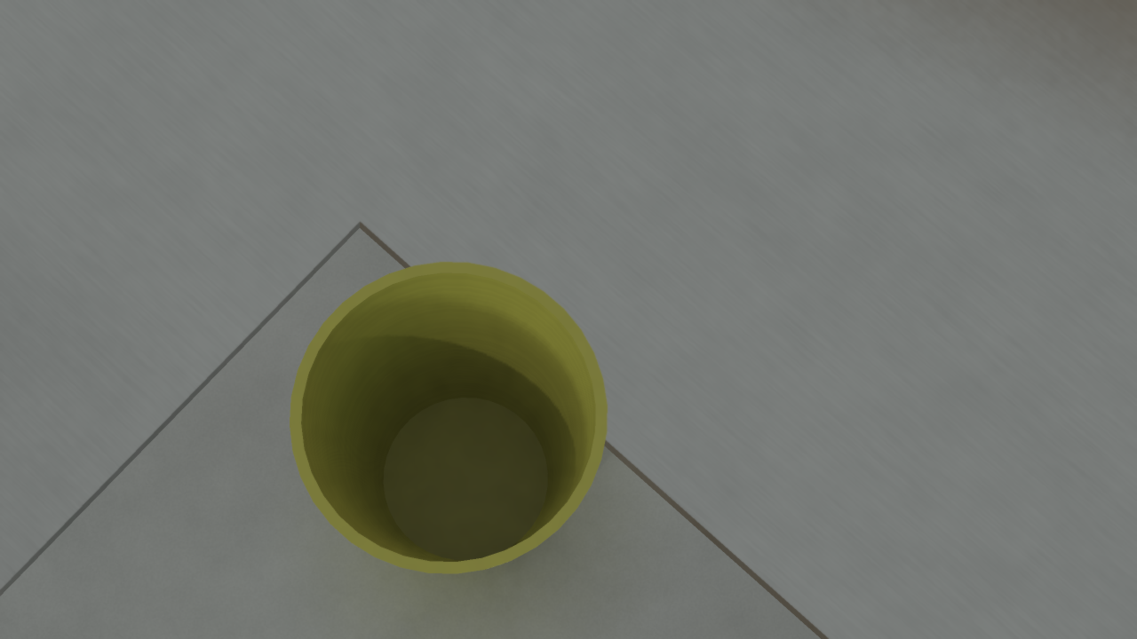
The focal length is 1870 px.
<question>Next, the distance between the surface at (451, 255) and the cup located at (449, 417).
[A] 11.8 centimetres [B] 23.3 centimetres [C] 92.0 centimetres [D] 46.3 centimetres</question>
<answer>C</answer>
<question>I need to know which of the surface at (537, 48) and the cup located at (449, 417) is farther from the camera.
[A] the cup located at (449, 417) [B] the surface at (537, 48)</question>
<answer>B</answer>
<question>What's the range from the camera to the surface at (397, 438)?
[A] 58.0 centimetres [B] 90.8 centimetres</question>
<answer>A</answer>
<question>What's the 3D distance the surface at (352, 363) to the surface at (478, 534)?
[A] 5.1 centimetres [B] 9.0 centimetres</question>
<answer>B</answer>
<question>What's the camera depth reading for the surface at (352, 363)?
[A] 77.8 centimetres [B] 119.1 centimetres [C] 50.9 centimetres</question>
<answer>C</answer>
<question>If you stretched a string from the surface at (498, 561) straight to the surface at (537, 48), how long would it be?
[A] 110.8 centimetres [B] 66.0 centimetres</question>
<answer>A</answer>
